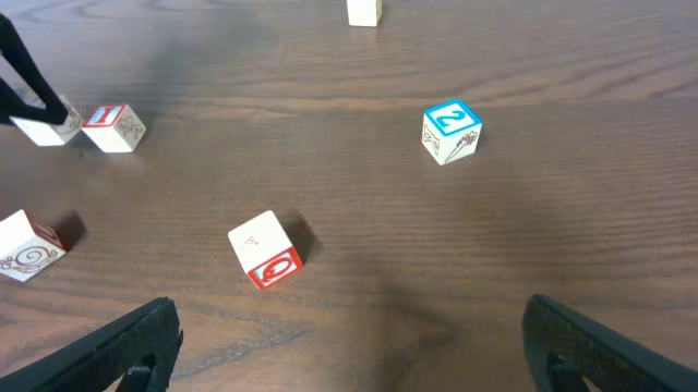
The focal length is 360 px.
> Taking the point where the gripper's fingers meet when closed as the origin, give the x, y, z location of the swirl drawing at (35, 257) in centimetres along the camera axes, x right, y down, z forward.
[-20.7, 0.7, 13.9]
